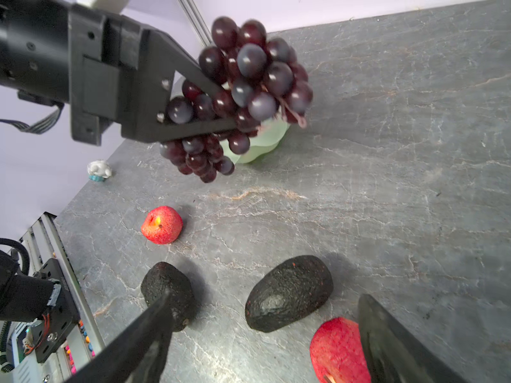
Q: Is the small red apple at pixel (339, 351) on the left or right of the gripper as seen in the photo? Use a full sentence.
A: Aligning the TCP with the small red apple at pixel (339, 351) requires a shift to the right.
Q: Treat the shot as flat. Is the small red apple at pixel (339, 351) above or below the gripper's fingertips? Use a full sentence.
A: In the shot, the small red apple at pixel (339, 351) is below the gripper's fingertips.
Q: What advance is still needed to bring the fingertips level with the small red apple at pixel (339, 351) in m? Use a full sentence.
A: The gripper's remaining advance to be level with the small red apple at pixel (339, 351) is 0.026 meters.
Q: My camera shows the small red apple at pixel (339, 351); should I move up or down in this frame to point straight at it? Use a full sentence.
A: To be aimed dead at the small red apple at pixel (339, 351), I should move in my camera view down.
